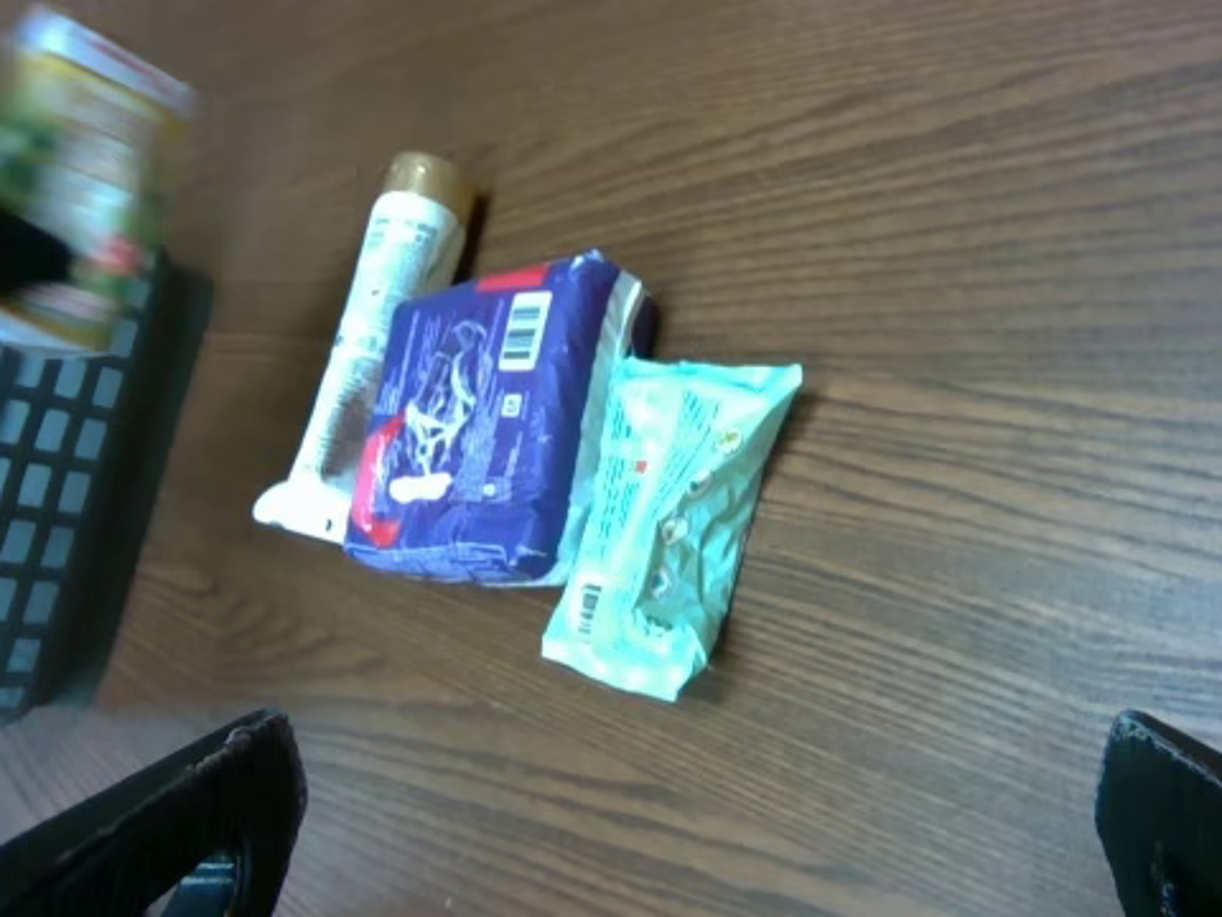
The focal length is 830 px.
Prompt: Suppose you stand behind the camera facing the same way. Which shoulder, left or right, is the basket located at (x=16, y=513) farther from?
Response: Right

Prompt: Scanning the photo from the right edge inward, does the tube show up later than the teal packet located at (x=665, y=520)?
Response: Yes

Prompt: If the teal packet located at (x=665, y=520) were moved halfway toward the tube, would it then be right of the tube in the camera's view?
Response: Yes

